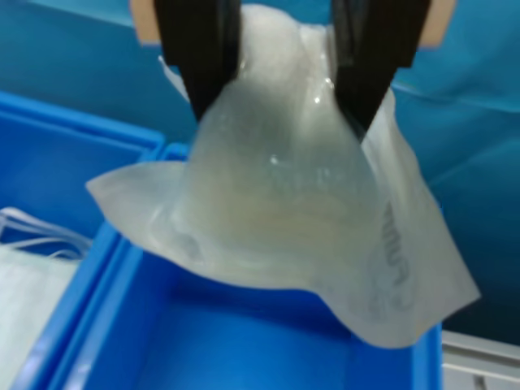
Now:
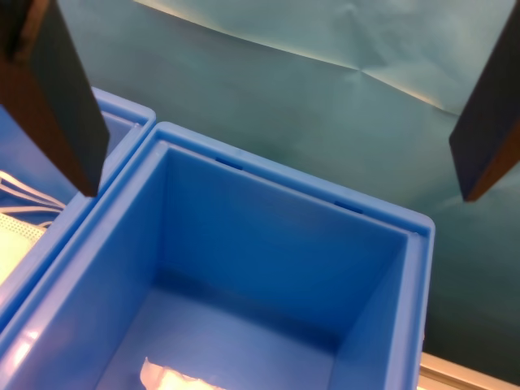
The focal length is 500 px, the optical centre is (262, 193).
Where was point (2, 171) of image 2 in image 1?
[8, 208]
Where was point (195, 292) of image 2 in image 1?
[211, 301]
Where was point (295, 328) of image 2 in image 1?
[311, 323]
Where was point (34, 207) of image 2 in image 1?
[42, 239]
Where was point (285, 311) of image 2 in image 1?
[300, 308]
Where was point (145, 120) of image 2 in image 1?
[154, 144]
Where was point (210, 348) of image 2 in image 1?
[234, 354]
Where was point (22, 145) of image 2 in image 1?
[26, 180]
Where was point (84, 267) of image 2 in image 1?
[123, 295]
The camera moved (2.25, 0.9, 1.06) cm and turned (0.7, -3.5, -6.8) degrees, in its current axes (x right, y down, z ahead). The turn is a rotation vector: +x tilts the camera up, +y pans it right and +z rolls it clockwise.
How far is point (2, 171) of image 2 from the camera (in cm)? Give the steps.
Match in image 1: (8, 208)
Lens distortion: small
Without the rotation = (8, 208) rotated by (-0.7, 3.5, 6.8) degrees = (45, 186)
Disparity in x = 45 - 2 = 43 px
Pixels from centre = 45 - 262 = -217 px
Depth = (focal length × move right - pixels from centre × move ahead) / disparity = (500 × 2.25 - (-217) × 1.06) / 43 = (1125 - (-230.02)) / 43 = 1355.02 / 43 = 31.5 cm
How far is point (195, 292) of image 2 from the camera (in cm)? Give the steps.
Match in image 1: (211, 301)
Lens distortion: small
Without the rotation = (211, 301) rotated by (-0.7, 3.5, 6.8) degrees = (229, 302)
Disparity in x = 229 - 195 = 34 px
Pixels from centre = 229 - 262 = -33 px
Depth = (focal length × move right - pixels from centre × move ahead) / disparity = (500 × 2.25 - (-33) × 1.06) / 34 = (1125 - (-34.98)) / 34 = 1159.98 / 34 = 34.1 cm
